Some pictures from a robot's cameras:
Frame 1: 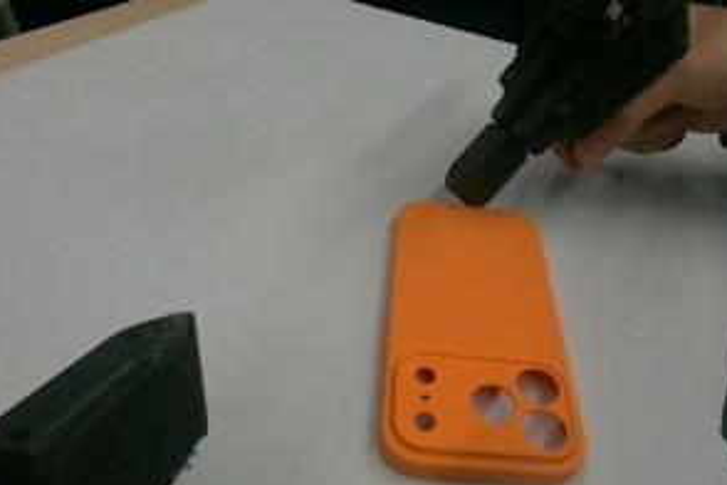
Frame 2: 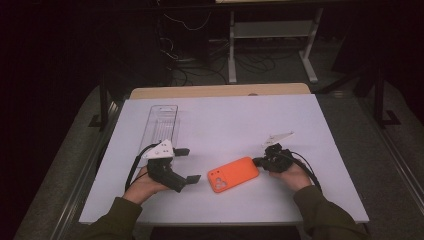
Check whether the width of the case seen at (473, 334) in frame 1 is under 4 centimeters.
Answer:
No.
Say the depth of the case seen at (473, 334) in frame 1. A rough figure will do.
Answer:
22 centimeters.
